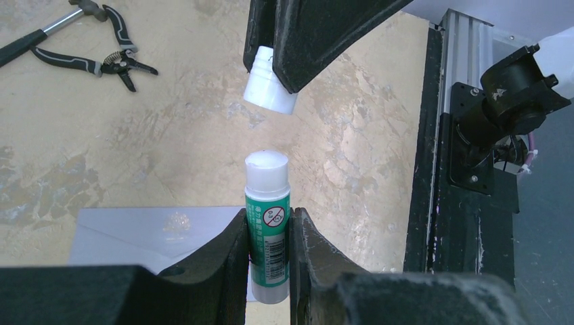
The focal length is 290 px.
The picture puts the spot at (283,29) at a depth of 9.2 cm.
Going straight from the spot at (388,129) to the spot at (432,40) covers 24.9 cm.
The range from the camera to the spot at (301,255) is 9.4 cm.
Judging by eye, the spot at (459,54) is 55.0 cm from the camera.
Seen from the camera, the spot at (432,40) lies at a depth of 56.4 cm.
Along the camera's viewing axis, the spot at (388,129) is 45.7 cm out.
Relative to the camera, the spot at (365,146) sits at a depth of 43.7 cm.
The spot at (510,61) lies at roughly 35.5 cm from the camera.
